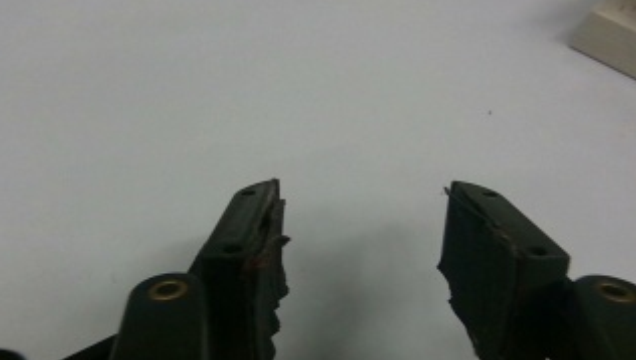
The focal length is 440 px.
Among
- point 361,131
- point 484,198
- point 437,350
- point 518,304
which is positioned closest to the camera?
point 518,304

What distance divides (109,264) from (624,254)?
0.551ft

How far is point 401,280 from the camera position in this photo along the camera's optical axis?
0.13m

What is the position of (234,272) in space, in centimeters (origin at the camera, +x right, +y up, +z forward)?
(-1.4, -1.6, 7.3)

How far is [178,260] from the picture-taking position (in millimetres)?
135

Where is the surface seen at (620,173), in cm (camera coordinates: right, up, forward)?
(11.7, 0.2, 16.6)

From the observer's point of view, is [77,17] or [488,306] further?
[77,17]

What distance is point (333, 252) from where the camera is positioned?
0.14 metres

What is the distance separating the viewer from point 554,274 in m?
0.07

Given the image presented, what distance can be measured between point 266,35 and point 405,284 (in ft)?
0.43

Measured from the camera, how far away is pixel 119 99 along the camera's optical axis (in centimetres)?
17.5

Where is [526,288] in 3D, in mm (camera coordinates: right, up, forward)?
(35, -18, 71)

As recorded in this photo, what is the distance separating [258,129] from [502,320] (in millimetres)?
118

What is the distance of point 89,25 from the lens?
20.2 centimetres

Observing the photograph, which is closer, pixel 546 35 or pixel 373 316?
pixel 373 316

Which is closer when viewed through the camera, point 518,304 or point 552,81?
point 518,304

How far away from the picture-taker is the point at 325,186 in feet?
0.51

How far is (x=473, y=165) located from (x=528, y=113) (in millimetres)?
42

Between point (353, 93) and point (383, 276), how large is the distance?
0.08 metres

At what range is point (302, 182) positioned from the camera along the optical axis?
6.13 inches

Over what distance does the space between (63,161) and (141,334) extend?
0.12 meters

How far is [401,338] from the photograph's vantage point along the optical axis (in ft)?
0.40

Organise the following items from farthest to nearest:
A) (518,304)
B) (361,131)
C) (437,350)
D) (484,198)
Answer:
(361,131), (437,350), (484,198), (518,304)
